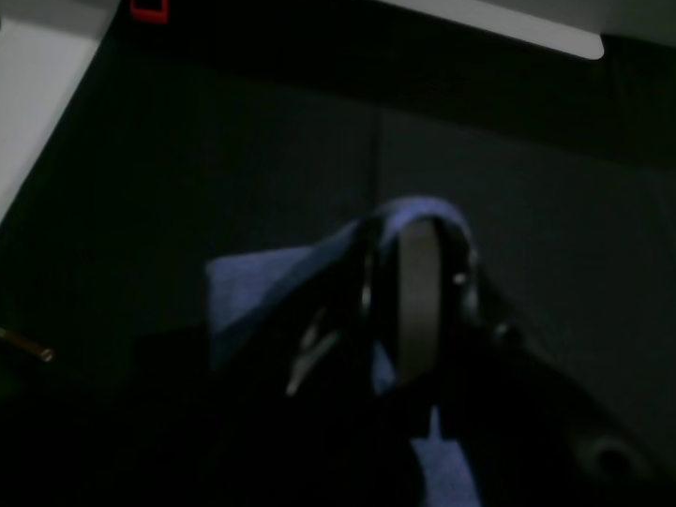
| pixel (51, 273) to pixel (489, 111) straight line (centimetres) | 37.3 |
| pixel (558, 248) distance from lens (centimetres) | 37.9 |
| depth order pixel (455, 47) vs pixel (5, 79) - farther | pixel (455, 47) |
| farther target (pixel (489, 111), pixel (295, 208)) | pixel (489, 111) |
